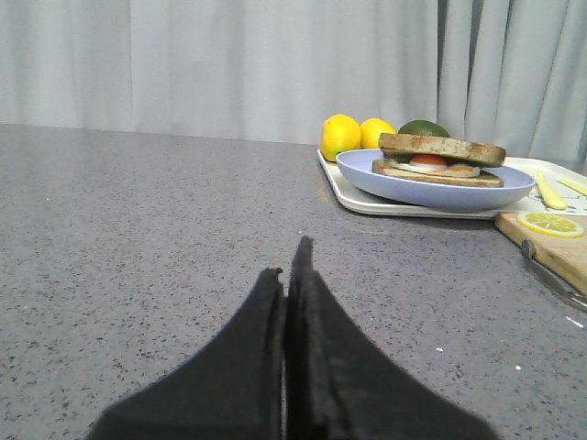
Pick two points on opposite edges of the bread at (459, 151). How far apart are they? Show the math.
Actual span ~ 13.9 cm
Opposite edges: (378, 144), (505, 155)
Span in the image = sqrt((505 - 378)**2 + (155 - 144)**2) = 127 px
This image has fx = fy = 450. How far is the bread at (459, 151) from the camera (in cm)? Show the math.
Distance = focal length * actual span / span in the image = 450 * 13.9 / 127 = 49.3 cm
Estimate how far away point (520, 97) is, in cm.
79.0
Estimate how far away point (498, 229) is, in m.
0.466
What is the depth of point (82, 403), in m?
0.212
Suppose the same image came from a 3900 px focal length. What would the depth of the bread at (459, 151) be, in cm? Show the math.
Distance = focal length * actual span / span in the image = 3900 * 13.9 / 127 = 426.9 cm
